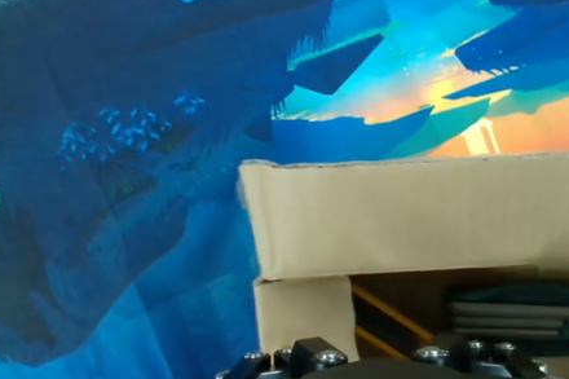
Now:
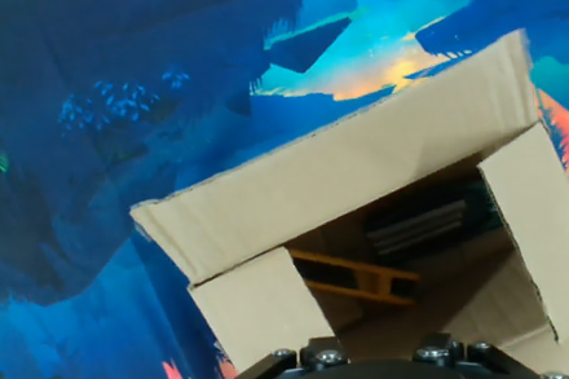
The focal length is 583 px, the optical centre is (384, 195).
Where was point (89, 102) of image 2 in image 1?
[93, 131]
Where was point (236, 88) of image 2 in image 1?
[256, 113]
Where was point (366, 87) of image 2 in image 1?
[401, 109]
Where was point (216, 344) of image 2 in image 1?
out of view
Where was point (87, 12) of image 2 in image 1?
[95, 34]
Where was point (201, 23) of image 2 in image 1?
[218, 44]
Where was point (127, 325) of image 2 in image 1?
out of view
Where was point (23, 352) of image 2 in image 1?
out of view
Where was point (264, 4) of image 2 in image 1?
[288, 21]
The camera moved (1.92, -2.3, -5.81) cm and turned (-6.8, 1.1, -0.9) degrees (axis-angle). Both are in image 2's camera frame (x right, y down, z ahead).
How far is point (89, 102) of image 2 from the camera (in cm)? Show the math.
Same point in image 1: (93, 131)
Lens distortion: small
Corrected for the turn = (93, 131) rotated by (6.8, -1.1, 0.9) degrees = (74, 54)
Disparity in y = 54 - 102 = -48 px
Pixels from centre = 54 - 195 = -141 px
Depth = (focal length * move down - pixels from centre * move ahead) / disparity = (583 * (-2.3) - (-141) * (-5.81)) / (-48) = (-1340.9 - 819.21) / (-48) = -2160.11 / (-48) = 45.0 cm
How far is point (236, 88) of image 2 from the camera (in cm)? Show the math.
Same point in image 1: (256, 113)
Lens distortion: small
Corrected for the turn = (256, 113) rotated by (6.8, -1.1, 0.9) degrees = (243, 38)
Disparity in y = 38 - 88 = -50 px
Pixels from centre = 38 - 195 = -157 px
Depth = (focal length * move down - pixels from centre * move ahead) / disparity = (583 * (-2.3) - (-157) * (-5.81)) / (-50) = (-1340.9 - 912.17) / (-50) = -2253.07 / (-50) = 45.1 cm
